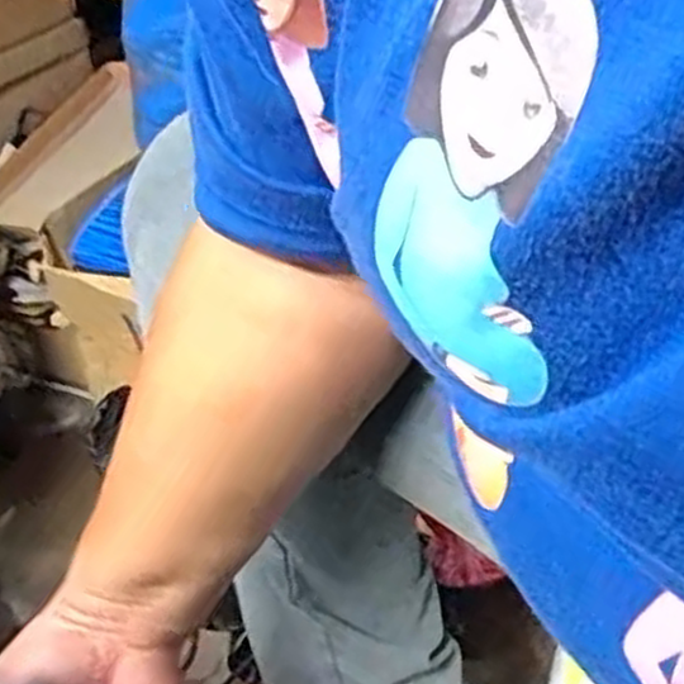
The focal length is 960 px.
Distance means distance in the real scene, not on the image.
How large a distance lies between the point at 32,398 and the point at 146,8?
0.421 m

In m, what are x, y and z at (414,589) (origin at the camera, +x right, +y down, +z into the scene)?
(0.044, 0.150, 0.575)

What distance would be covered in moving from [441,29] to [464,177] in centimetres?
2.8

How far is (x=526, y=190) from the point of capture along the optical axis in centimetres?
16.6

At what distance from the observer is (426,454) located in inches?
16.86

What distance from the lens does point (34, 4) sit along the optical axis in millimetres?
1142

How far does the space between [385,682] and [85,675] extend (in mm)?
200

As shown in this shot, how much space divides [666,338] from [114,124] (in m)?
1.114

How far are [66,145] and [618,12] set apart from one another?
3.540ft

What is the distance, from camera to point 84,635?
1.393 ft

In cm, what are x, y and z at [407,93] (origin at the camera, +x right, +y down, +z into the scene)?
(1.3, -4.9, 18.9)

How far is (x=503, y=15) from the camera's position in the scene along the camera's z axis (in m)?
0.169

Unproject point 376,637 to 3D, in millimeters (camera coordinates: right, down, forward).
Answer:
(20, 169, 545)

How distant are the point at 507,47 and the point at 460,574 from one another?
0.583 meters

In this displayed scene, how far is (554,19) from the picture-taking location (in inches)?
6.38

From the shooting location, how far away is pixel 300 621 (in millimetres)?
569

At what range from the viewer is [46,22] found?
1159 millimetres

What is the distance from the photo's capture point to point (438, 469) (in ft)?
1.395
